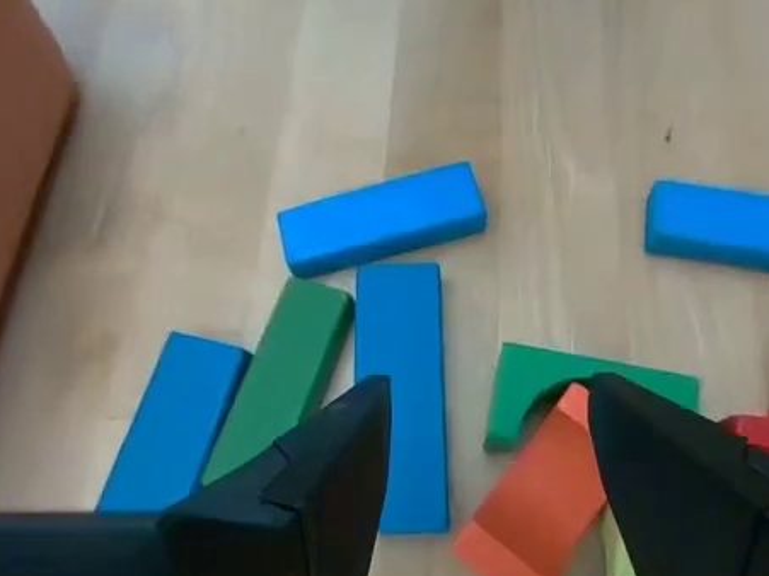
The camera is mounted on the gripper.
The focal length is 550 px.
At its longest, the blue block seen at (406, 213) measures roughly 8 cm.
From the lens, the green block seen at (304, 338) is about 19 cm away.
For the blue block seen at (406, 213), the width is 3 cm.
